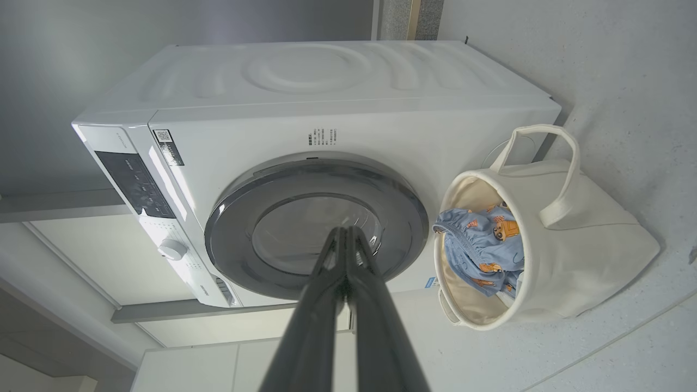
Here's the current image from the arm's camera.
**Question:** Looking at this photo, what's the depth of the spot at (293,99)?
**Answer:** 45.7 centimeters

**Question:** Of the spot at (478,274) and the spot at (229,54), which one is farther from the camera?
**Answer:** the spot at (229,54)

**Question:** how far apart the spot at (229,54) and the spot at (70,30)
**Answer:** 99.9 centimeters

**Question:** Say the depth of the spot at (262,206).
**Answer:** 51.2 centimeters

